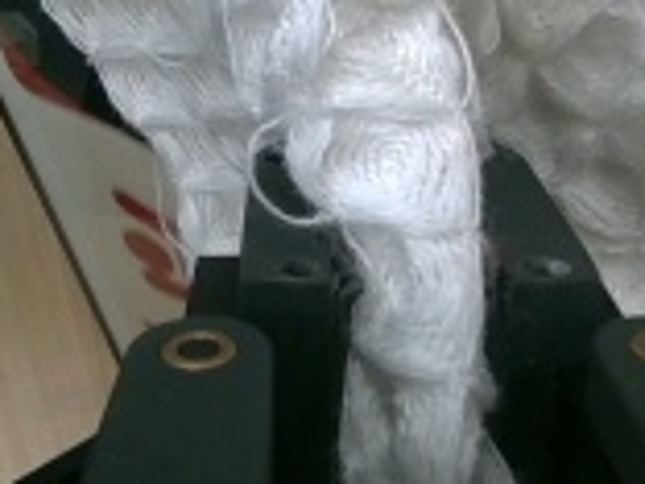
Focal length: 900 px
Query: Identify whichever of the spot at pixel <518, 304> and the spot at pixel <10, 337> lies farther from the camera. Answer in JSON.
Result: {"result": "spot at pixel <10, 337>"}
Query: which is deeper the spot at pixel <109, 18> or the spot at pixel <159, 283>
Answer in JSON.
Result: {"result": "spot at pixel <159, 283>"}
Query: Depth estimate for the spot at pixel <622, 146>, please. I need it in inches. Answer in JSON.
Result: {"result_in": 3.6}
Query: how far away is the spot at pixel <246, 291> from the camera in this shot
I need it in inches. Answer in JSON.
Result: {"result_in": 3.1}
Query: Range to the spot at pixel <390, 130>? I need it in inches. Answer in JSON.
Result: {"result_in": 3.2}
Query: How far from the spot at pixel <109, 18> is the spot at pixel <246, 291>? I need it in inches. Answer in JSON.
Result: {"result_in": 1.5}
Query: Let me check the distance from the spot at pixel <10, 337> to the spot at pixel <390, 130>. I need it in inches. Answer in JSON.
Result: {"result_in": 12.5}
